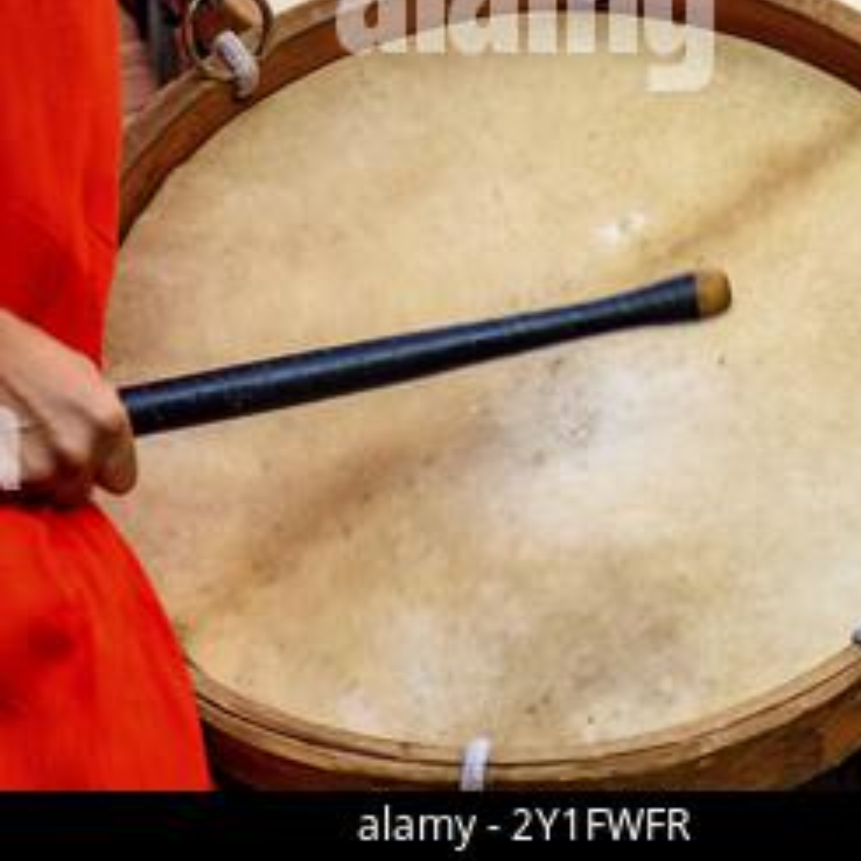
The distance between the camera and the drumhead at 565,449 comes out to 1.78 m.
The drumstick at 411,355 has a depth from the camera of 1.68 m.
